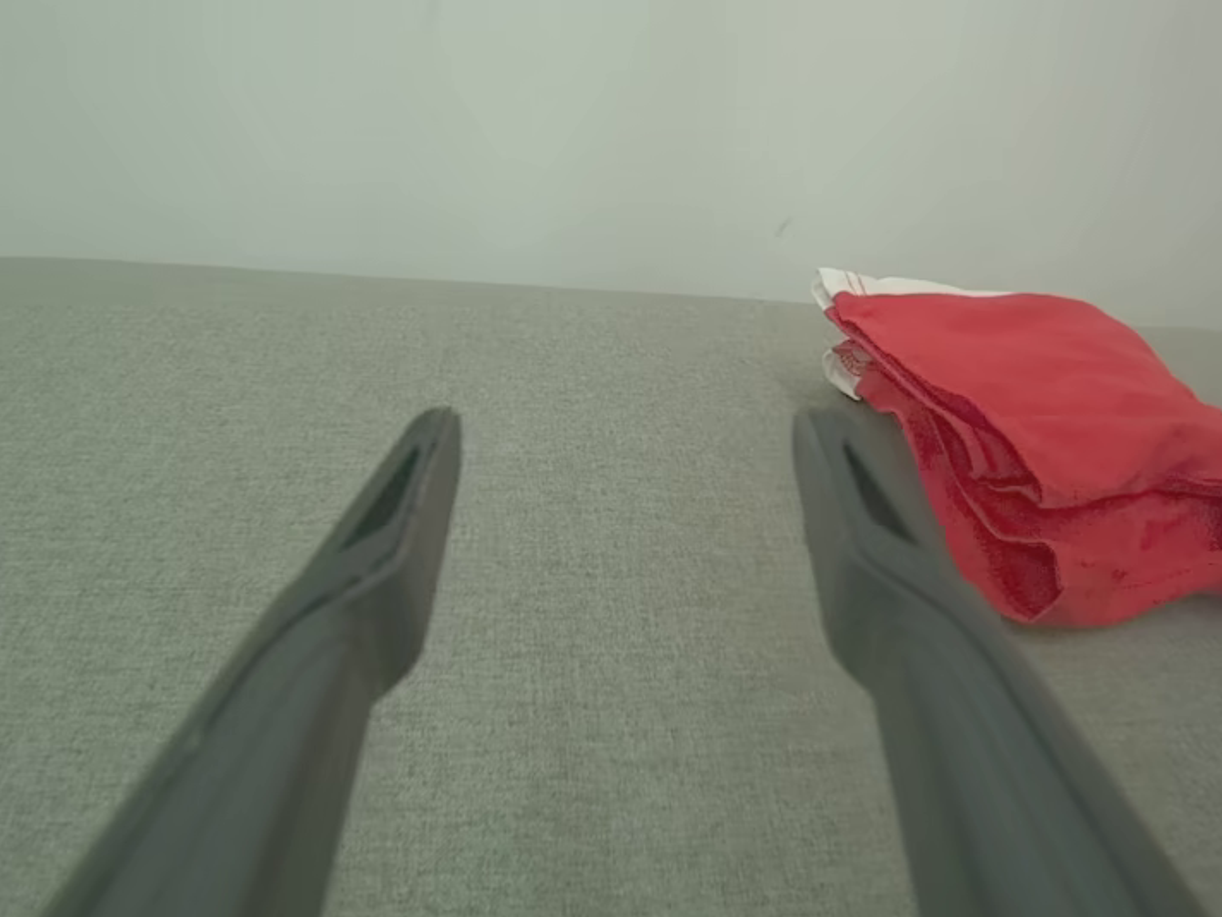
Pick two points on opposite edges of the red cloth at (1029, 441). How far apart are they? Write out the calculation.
Physical span ≈ 16.7 cm
Edge pixels: (846, 294), (1215, 591)
Span in pixels = sqrt((1215 - 846)^2 + (591 - 294)^2) = 474 px
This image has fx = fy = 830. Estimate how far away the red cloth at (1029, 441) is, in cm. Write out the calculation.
Distance from the camera = focal length * physical span / span in pixels = 830 * 16.7 / 474 = 29.2 cm
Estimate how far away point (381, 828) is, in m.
0.19
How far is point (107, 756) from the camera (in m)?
0.20
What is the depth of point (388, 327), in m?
0.39
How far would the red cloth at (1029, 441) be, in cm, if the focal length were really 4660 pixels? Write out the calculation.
Distance from the camera = focal length * physical span / span in pixels = 4660 * 16.7 / 474 = 164.2 cm
